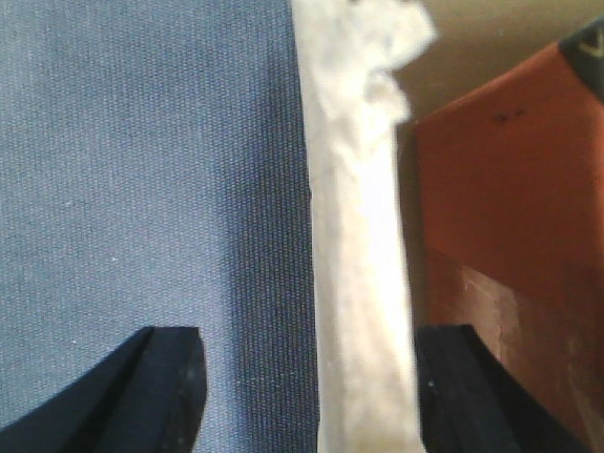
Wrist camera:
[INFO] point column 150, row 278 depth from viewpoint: 24.4 centimetres
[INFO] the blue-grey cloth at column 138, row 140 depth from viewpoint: 23.9 centimetres
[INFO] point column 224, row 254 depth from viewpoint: 24.4 centimetres
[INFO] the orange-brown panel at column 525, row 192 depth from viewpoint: 12.1 centimetres
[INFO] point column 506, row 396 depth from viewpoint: 8.7 centimetres
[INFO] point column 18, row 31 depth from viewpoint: 23.4 centimetres
